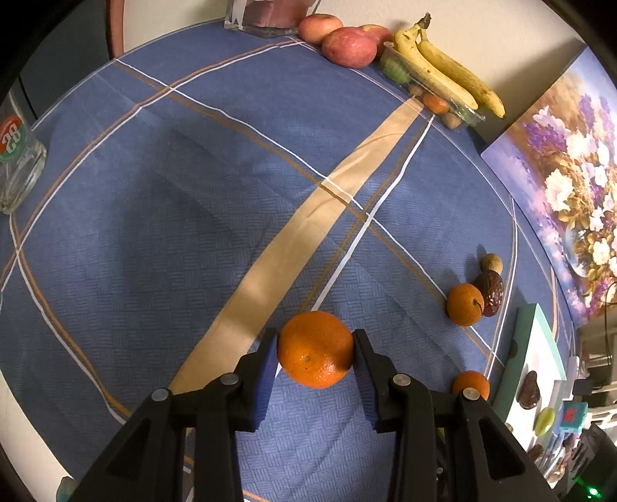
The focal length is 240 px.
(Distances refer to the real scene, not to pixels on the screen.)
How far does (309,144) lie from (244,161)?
57 millimetres

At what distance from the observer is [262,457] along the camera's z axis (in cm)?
10.9

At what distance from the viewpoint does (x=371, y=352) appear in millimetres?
94

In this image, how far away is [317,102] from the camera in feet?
0.632

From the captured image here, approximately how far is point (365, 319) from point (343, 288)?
2.5cm

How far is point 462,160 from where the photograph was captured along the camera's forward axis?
0.813 ft

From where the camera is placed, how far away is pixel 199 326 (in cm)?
12.0

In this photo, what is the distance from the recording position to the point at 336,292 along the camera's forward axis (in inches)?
5.85

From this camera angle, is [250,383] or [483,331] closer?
[250,383]

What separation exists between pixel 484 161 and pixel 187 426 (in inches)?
18.12

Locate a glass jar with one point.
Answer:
[15,162]

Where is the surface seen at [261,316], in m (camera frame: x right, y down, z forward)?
(-0.029, 0.026, 0.132)

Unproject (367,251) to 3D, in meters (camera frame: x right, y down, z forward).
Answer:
(0.039, -0.014, 0.163)

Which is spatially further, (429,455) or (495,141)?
(495,141)

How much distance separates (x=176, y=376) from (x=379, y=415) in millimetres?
109

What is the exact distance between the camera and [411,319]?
16.1cm

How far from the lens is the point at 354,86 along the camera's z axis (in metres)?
0.222

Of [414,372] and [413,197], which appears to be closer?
[414,372]
